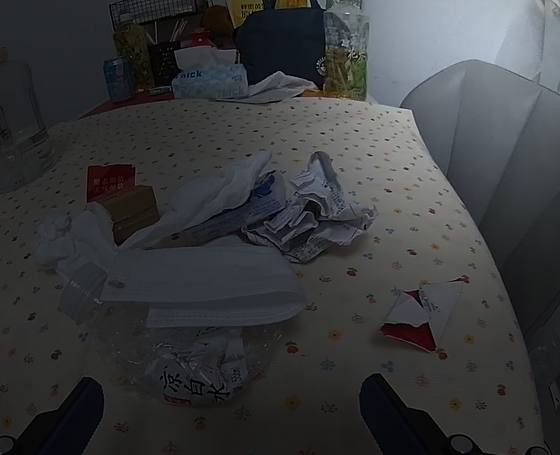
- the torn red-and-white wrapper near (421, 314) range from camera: 16.9 centimetres.
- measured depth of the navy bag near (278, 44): 61.0 centimetres.
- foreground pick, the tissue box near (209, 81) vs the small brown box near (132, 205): The small brown box.
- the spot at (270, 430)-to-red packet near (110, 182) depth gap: 13.8 centimetres.
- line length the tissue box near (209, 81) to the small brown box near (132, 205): 41.1 centimetres.
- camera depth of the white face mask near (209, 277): 15.1 centimetres.
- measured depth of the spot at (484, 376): 14.9 centimetres.
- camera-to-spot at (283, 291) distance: 14.3 centimetres.
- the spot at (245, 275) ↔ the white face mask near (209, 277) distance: 1.7 centimetres.
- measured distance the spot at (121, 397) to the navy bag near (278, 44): 67.8 centimetres.
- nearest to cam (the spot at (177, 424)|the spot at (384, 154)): The spot at (177, 424).
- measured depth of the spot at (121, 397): 13.3 centimetres.
